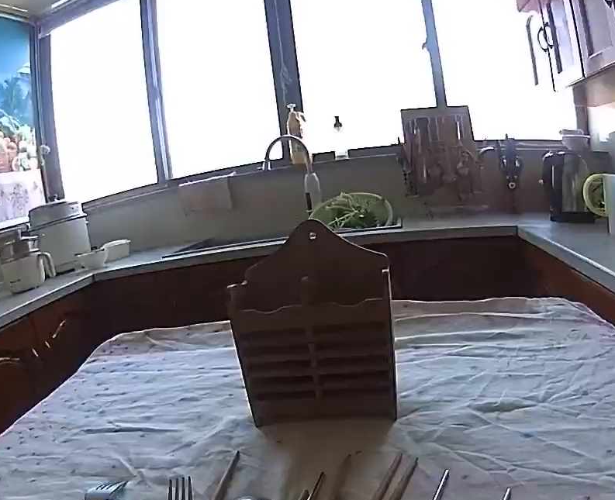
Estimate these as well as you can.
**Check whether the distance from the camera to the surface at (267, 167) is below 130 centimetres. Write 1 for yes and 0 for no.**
0

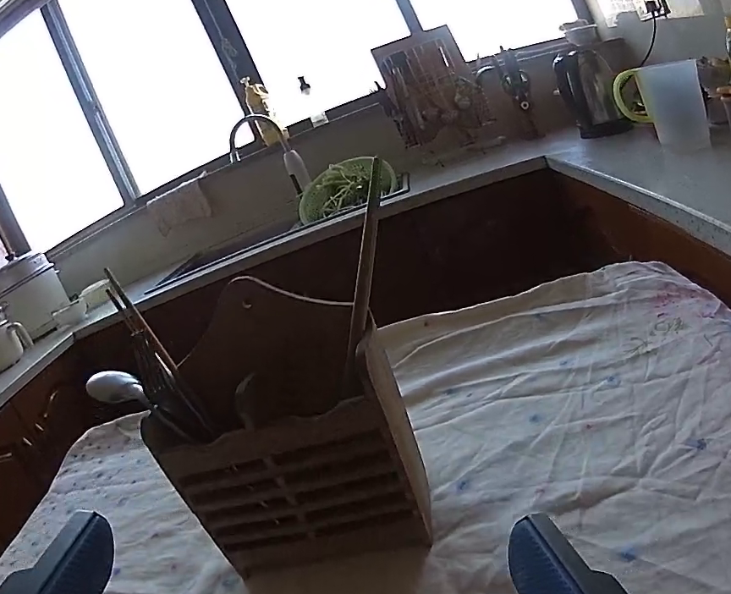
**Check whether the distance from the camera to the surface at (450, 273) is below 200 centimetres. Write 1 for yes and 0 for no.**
1

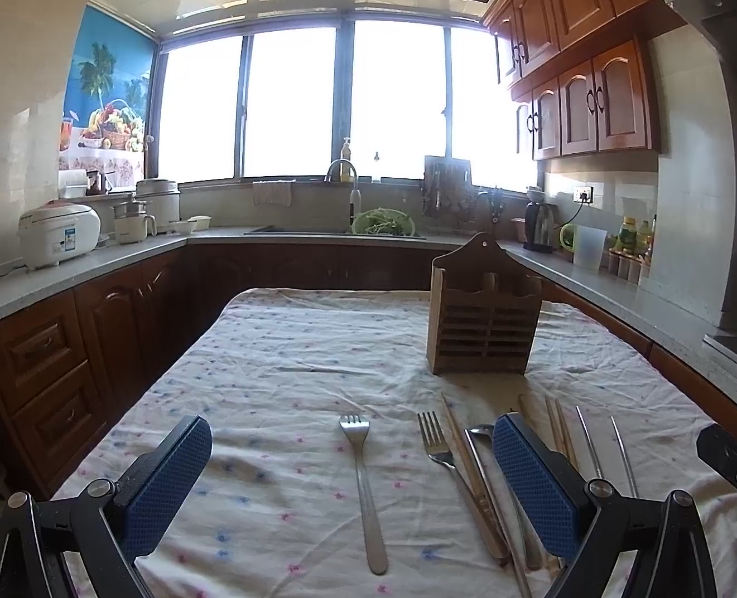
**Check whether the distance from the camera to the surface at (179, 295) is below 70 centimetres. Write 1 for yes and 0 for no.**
0

